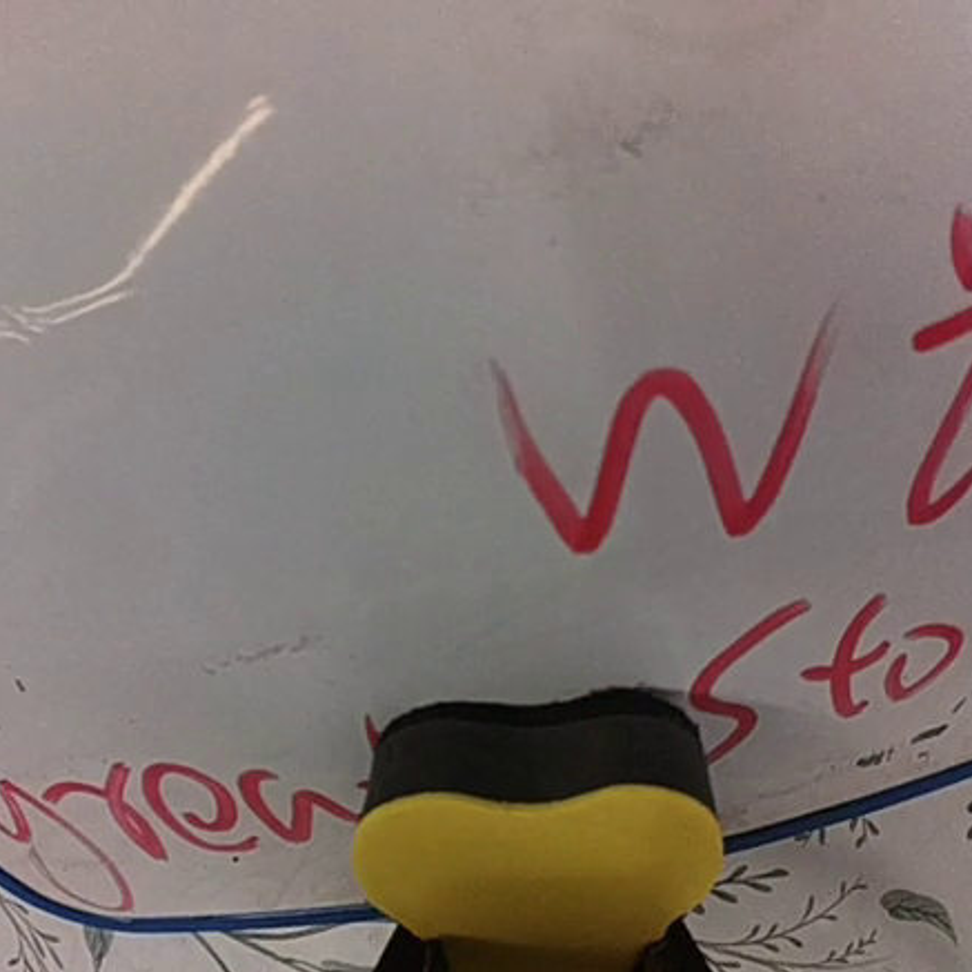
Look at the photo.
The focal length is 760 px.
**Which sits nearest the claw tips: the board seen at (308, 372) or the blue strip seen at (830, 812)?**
blue strip

